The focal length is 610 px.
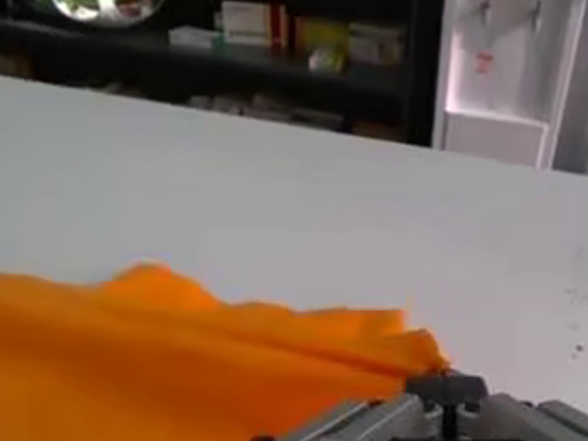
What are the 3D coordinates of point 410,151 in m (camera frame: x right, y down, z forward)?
(0.094, -0.055, 0.479)

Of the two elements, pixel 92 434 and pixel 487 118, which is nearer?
pixel 92 434

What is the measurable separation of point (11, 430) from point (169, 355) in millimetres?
67

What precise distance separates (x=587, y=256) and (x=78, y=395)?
0.289 metres

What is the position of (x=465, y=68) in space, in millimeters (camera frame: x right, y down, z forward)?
(388, -343, 1342)

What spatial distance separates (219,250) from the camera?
14.85 inches

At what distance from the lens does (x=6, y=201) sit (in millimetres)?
436

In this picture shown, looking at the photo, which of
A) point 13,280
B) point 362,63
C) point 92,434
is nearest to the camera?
point 92,434

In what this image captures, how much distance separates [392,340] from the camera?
28.3 centimetres

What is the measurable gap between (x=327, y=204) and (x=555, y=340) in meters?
0.180

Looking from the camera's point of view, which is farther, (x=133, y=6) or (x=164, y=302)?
(x=133, y=6)

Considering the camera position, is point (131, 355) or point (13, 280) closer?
point (131, 355)

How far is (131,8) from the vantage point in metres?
1.831

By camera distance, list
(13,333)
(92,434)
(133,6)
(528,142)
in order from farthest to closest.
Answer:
1. (133,6)
2. (528,142)
3. (13,333)
4. (92,434)

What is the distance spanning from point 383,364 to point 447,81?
46.89 inches

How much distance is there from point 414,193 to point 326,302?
0.428ft

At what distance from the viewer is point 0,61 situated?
2.283 metres

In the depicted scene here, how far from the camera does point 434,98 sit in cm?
149.3

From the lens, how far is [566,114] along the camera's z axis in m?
1.572

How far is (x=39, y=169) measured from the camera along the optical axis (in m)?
0.470

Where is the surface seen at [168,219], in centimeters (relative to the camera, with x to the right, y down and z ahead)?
(-7.7, 0.0, 40.9)

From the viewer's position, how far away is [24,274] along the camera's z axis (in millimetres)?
365

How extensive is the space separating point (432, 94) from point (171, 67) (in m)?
0.880
